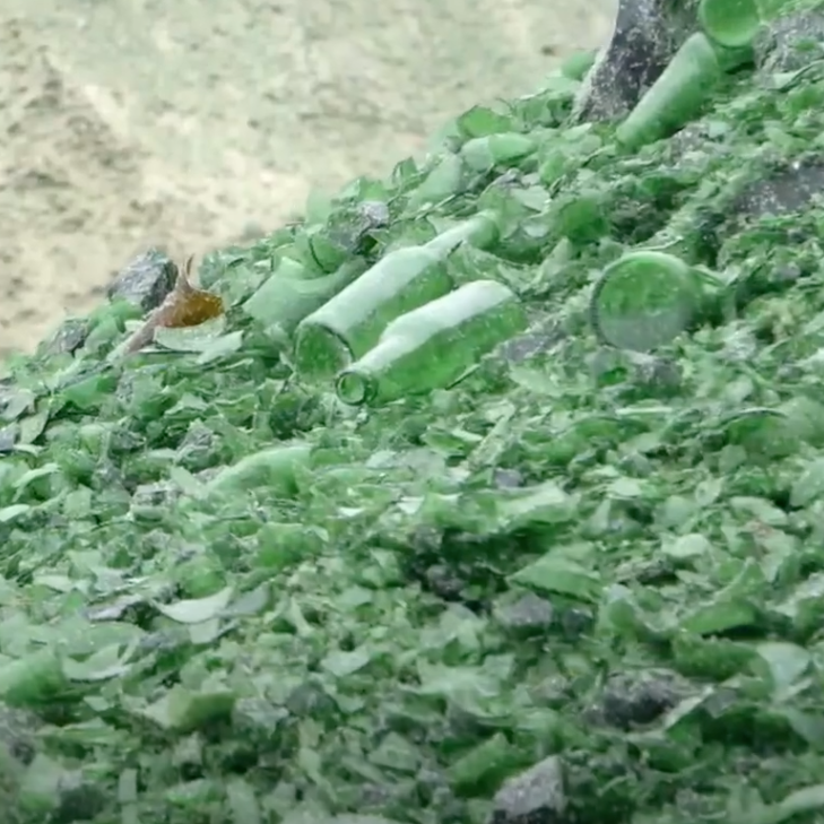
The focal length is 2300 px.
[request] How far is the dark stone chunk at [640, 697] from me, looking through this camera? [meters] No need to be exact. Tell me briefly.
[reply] It's about 1.5 meters away.
